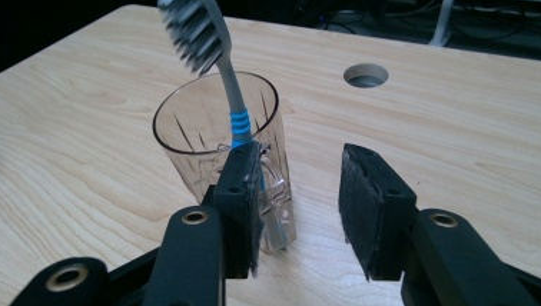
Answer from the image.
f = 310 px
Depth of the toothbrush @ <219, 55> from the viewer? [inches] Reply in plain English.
Close to 4.3 inches.
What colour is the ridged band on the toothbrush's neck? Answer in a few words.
Bright blue
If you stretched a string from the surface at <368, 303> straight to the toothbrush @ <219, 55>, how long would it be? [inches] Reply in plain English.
roughly 6.8 inches
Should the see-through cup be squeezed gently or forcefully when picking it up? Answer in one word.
Gently
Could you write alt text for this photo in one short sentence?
A black two-fingered gripper reaches toward a toothbrush standing in a clear cup on a wood-grain table.
